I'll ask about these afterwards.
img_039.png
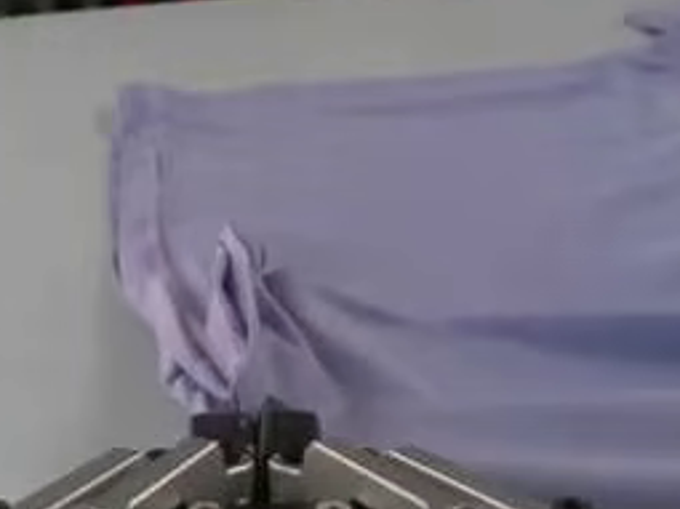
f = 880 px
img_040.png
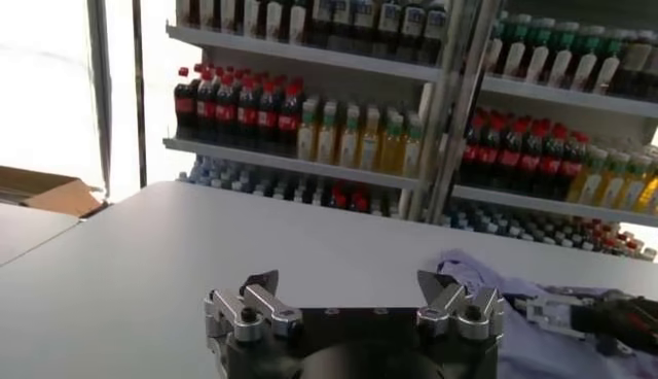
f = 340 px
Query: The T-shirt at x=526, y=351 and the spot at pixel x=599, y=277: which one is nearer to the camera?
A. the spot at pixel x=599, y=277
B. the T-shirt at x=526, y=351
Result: B. the T-shirt at x=526, y=351
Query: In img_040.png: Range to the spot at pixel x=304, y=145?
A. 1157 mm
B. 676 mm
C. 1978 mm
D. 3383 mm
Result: A. 1157 mm
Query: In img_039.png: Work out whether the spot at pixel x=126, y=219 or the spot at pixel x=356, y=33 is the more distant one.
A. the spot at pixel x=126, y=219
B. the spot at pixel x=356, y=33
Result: B. the spot at pixel x=356, y=33
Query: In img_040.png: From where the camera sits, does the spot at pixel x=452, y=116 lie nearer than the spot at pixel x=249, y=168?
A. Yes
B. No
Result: A. Yes
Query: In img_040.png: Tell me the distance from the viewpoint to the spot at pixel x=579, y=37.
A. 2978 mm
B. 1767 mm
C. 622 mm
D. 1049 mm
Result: D. 1049 mm
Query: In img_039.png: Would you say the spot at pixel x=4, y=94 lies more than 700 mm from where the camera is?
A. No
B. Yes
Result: A. No
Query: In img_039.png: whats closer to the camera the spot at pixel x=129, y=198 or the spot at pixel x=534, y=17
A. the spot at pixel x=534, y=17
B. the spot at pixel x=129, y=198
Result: B. the spot at pixel x=129, y=198
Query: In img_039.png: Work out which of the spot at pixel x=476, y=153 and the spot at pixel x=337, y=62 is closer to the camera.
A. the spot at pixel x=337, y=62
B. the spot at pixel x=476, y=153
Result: B. the spot at pixel x=476, y=153
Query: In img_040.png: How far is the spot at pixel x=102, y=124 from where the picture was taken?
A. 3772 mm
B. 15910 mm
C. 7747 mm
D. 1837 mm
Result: D. 1837 mm
